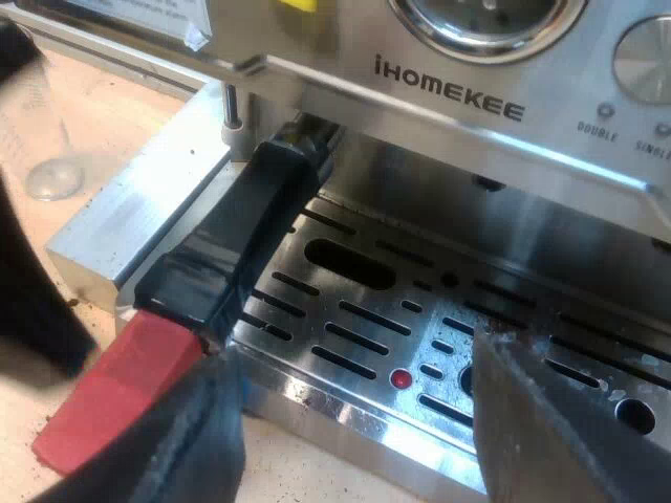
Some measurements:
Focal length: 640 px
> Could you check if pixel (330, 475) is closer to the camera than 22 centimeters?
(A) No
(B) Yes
A
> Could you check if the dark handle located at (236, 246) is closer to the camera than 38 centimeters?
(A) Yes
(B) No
A
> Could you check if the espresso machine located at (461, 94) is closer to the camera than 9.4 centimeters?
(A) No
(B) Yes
A
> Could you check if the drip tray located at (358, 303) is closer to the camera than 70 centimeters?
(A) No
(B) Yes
B
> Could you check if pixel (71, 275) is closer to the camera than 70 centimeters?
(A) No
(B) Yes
B
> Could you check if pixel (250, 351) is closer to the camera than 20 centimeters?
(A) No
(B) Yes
A
